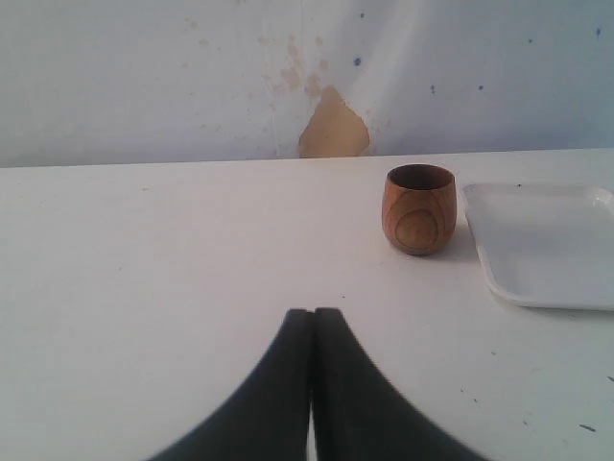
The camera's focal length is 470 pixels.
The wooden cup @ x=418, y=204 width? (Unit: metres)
0.061 metres, roughly.
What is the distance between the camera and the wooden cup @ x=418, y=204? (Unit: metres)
It's 0.387 metres away.
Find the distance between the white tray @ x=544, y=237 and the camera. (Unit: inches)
16.8 inches from the camera.
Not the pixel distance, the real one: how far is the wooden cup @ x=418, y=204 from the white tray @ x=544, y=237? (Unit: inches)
Close to 5.2 inches.
